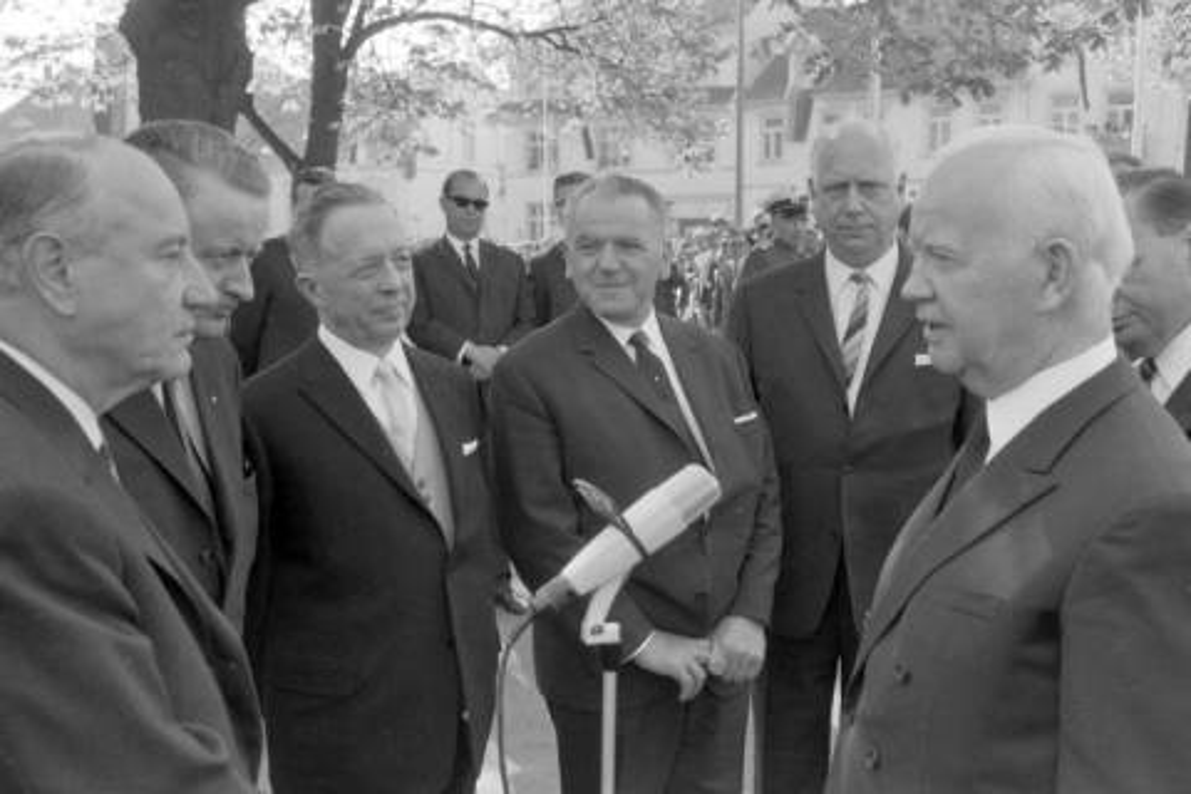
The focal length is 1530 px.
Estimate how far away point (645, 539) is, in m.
2.883
